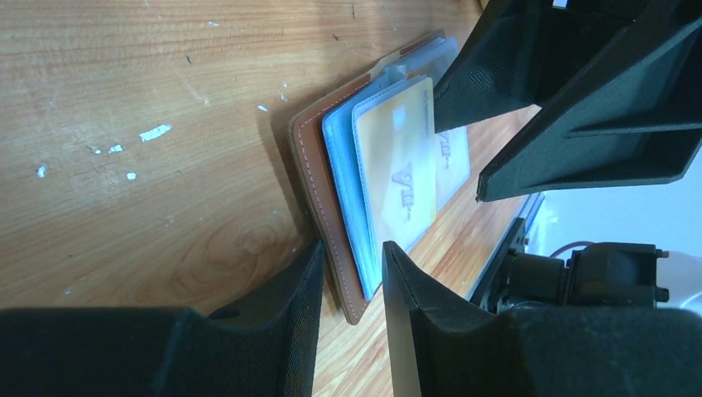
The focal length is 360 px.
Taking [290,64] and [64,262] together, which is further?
[290,64]

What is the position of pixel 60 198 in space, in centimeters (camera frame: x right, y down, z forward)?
(-6.8, -0.1, 8.1)

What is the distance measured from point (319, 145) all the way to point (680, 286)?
364mm

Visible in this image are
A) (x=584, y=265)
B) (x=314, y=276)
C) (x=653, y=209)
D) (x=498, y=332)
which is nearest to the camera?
(x=498, y=332)

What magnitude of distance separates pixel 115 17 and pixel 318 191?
0.078 meters

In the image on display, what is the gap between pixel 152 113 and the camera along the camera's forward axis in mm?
96

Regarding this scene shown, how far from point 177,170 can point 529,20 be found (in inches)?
6.60

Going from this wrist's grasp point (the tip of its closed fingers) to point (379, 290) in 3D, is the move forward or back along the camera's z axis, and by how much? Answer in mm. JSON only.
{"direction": "forward", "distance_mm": 56}

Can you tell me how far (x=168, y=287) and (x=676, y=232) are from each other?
75.4 centimetres

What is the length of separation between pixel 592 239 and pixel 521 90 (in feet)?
1.973

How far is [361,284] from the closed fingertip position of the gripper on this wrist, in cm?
2.4

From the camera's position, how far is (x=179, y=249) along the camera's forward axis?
0.346 ft

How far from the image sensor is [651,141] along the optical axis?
144mm

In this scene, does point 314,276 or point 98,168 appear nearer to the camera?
point 98,168

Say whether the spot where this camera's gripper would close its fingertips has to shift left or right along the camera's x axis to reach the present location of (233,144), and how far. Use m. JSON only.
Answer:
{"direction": "left", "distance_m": 0.040}

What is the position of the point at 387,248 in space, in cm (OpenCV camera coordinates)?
(1.1, 1.7, 13.4)

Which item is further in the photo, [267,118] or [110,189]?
[267,118]

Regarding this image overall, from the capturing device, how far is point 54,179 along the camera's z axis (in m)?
0.080

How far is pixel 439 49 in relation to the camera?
0.698ft

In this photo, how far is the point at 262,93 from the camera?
12.4cm

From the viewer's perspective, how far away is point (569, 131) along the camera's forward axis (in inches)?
5.04

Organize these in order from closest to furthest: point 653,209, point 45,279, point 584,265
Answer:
point 45,279 → point 584,265 → point 653,209

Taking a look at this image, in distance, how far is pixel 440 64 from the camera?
209 mm

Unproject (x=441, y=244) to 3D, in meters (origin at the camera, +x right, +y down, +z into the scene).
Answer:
(0.064, 0.032, 0.273)

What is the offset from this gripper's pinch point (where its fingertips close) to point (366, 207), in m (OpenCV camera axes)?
(0.005, -0.016, 0.003)

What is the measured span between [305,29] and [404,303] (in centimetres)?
11.0

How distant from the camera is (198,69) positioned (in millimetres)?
104
